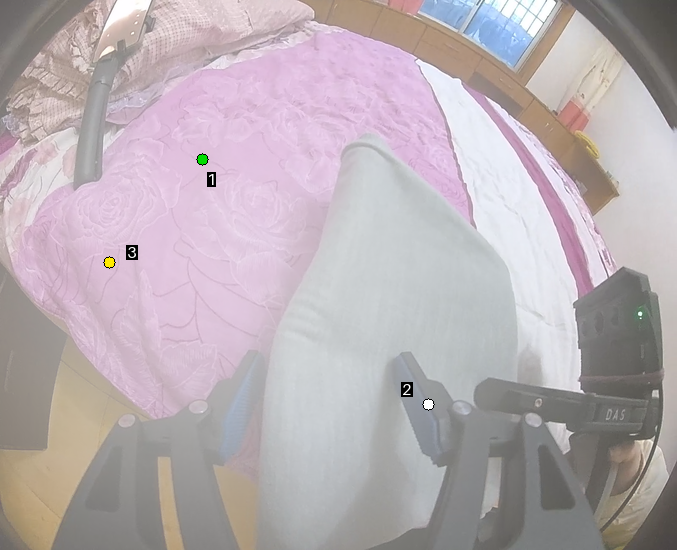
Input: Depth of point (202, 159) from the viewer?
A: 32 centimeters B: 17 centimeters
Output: B
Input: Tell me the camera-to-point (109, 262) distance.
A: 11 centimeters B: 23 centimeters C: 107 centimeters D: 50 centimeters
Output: A
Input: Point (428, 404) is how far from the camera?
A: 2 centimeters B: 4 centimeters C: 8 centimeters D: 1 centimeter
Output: C
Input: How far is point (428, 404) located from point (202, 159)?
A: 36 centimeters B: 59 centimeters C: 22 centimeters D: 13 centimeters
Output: C
